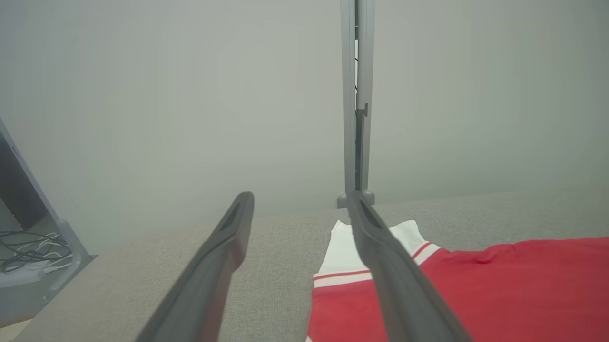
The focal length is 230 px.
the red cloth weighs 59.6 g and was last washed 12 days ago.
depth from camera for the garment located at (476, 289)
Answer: 0.244 metres
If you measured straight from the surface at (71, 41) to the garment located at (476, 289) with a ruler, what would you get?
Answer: 0.936 metres
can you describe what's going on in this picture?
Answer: a gripper is held over a grey surface with some striped cloth lying on it, in front of a plain wall with an upright metal post.
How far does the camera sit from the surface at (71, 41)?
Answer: 0.534 metres
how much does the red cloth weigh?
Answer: it weighs 59.6 g.
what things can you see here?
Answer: a red and white piece of fabric, two gripper fingers, a grey speckled surface, a metal post, a pale wall and some cables.
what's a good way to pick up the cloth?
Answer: pinch an edge and lift gently
